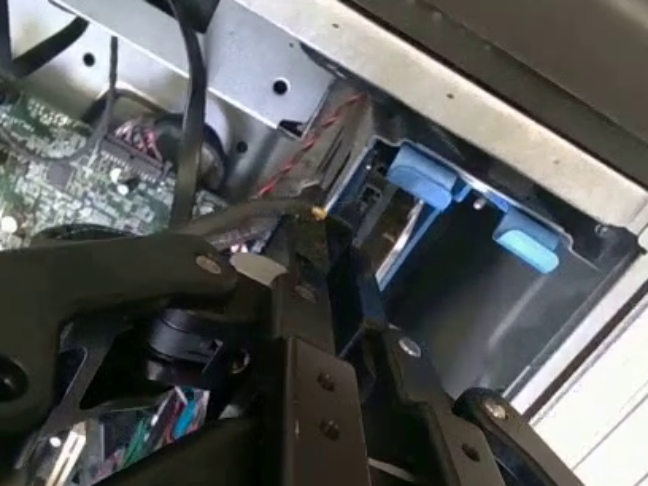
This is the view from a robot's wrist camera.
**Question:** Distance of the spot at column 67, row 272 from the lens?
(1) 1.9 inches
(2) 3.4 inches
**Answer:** 2

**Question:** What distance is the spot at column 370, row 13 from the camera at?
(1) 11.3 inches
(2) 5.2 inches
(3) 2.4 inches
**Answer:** 2

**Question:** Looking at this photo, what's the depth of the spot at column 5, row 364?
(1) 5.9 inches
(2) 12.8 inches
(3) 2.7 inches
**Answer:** 3

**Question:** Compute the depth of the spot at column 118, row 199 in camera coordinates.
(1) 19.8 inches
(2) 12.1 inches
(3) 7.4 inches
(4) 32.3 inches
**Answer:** 2

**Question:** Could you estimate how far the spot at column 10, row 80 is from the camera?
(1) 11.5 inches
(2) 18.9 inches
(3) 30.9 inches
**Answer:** 1

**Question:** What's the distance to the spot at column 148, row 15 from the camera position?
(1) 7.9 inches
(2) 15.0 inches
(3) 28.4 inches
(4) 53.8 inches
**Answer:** 1

